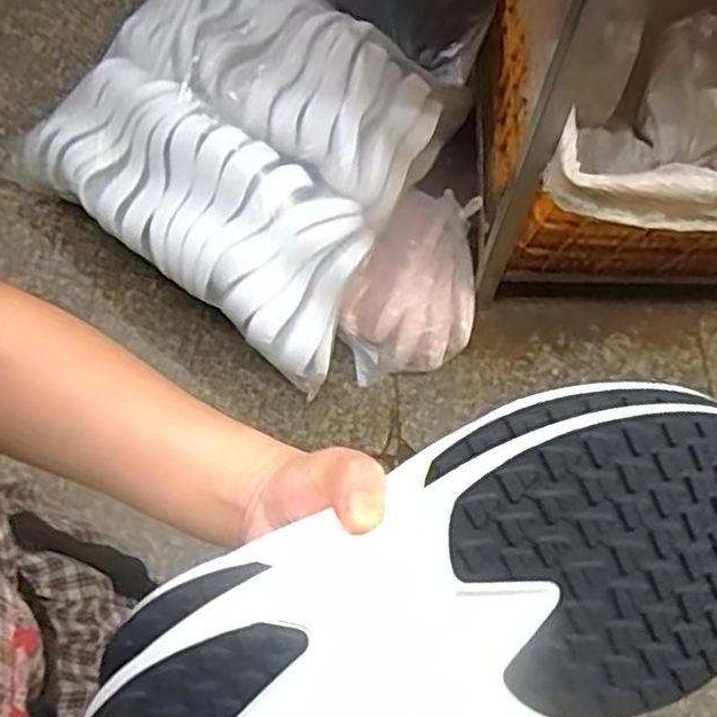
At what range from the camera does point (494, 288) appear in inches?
59.36

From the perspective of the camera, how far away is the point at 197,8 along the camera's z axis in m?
1.470

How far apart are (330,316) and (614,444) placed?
106.4cm

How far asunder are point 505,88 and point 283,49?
0.436m

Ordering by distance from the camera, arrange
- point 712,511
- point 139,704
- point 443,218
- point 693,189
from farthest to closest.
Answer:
point 443,218
point 693,189
point 712,511
point 139,704

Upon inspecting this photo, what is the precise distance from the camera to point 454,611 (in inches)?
10.44

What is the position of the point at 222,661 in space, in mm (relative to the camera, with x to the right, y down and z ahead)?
(-45, 100, 245)

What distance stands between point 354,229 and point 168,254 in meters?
0.332

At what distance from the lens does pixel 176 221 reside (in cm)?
131.4

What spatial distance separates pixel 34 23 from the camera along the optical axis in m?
1.917

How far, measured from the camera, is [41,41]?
1.884 metres

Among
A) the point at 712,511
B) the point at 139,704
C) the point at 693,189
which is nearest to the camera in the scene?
the point at 139,704

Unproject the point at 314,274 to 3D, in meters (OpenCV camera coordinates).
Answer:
(-0.076, -0.143, 1.292)

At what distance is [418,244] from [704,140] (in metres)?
0.529

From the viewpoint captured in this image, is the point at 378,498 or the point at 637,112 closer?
the point at 378,498

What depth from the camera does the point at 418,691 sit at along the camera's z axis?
0.262 meters

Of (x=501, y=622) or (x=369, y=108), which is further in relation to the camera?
(x=369, y=108)

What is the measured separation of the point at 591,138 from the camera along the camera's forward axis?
158.0 cm

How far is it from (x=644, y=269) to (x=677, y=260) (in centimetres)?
6.3

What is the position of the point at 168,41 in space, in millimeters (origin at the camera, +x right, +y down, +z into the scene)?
(-353, -588, 1411)

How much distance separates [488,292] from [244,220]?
1.698ft

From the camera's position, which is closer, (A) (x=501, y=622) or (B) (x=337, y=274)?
(A) (x=501, y=622)

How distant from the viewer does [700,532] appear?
0.897ft
